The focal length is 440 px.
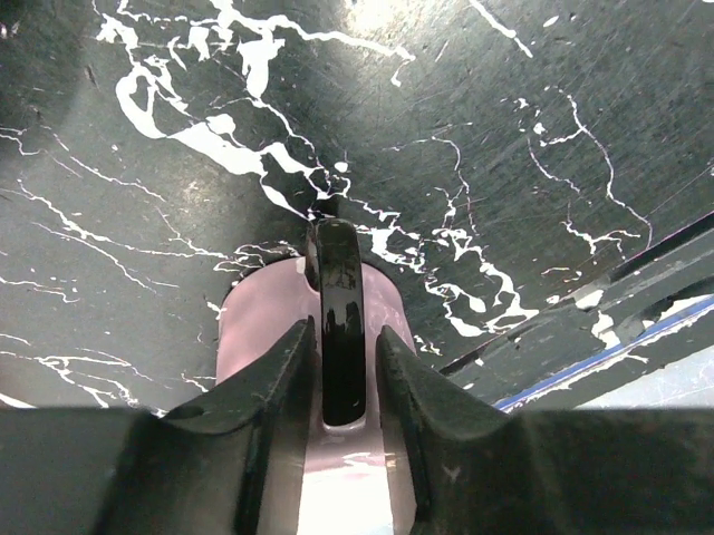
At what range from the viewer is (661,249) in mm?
221

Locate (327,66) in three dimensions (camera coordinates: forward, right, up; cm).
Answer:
(13.3, -0.7, 6.2)

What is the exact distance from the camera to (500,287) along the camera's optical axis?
217 millimetres

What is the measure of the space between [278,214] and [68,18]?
8.5 centimetres

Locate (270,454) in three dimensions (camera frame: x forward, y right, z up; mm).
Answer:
(66, -12, -28)

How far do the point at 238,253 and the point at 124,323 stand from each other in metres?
0.069

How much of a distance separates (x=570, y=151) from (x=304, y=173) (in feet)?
0.335

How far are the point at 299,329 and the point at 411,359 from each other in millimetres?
39

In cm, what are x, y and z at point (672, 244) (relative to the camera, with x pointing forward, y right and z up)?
(22.0, 16.4, 1.3)

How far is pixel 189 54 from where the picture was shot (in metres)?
0.125

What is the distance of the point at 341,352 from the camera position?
0.412 ft

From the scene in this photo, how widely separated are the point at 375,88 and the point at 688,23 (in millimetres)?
102

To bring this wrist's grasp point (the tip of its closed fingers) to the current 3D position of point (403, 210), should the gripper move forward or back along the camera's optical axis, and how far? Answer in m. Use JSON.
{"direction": "forward", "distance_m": 0.027}

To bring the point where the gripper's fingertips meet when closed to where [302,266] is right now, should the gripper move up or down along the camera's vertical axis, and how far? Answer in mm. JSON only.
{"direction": "up", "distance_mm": 20}

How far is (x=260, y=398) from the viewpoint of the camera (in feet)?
0.259

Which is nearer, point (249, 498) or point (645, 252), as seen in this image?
point (249, 498)

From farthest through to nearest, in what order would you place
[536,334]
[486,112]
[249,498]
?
[536,334], [486,112], [249,498]

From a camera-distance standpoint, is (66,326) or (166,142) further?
(66,326)

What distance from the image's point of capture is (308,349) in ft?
0.390

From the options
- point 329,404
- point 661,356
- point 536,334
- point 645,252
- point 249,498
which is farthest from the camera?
point 661,356

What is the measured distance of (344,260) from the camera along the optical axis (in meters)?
0.129

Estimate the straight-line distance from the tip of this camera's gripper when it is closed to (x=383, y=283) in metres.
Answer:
0.046

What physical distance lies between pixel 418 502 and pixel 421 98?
0.123 meters

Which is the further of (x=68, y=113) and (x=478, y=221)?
(x=478, y=221)

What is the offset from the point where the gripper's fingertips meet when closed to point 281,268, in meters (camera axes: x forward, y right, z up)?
(0.033, -0.026, 0.020)

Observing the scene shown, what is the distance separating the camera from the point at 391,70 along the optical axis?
0.136 m

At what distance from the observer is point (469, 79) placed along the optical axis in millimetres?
142
